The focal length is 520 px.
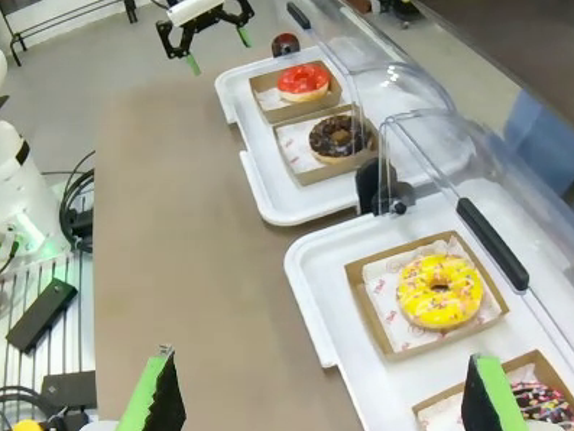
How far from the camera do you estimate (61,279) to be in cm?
88.6

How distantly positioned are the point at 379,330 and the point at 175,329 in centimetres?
24.1

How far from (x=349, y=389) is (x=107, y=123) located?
722 mm

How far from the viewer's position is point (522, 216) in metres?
0.402

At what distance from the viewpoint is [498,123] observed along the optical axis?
2125 millimetres

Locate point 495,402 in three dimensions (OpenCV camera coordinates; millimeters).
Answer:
(47, 43, 109)

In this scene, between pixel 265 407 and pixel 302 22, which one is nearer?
pixel 265 407

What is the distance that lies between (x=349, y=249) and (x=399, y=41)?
8.040 ft

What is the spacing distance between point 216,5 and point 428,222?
39.5 cm

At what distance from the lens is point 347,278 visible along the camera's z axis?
59.2 centimetres

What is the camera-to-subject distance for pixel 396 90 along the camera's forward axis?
1.888 feet

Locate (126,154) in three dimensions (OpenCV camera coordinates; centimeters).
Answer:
(-28.3, -10.8, 89.8)

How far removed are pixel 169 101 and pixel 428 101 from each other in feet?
1.939

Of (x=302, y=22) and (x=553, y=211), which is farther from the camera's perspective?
(x=302, y=22)

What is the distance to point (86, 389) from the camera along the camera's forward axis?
2.357ft

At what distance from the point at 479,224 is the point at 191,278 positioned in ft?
1.307

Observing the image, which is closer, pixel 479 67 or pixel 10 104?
pixel 479 67

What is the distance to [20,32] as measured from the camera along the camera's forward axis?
373.5 centimetres

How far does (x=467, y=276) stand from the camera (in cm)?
54.4

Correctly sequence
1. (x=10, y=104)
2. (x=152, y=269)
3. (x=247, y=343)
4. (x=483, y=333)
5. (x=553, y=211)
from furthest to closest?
(x=10, y=104) → (x=152, y=269) → (x=247, y=343) → (x=483, y=333) → (x=553, y=211)

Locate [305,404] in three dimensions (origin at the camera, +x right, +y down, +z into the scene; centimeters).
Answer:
(1.9, 19.2, 51.5)

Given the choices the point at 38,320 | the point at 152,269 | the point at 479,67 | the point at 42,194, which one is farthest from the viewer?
the point at 479,67

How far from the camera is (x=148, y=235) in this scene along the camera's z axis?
2.414ft
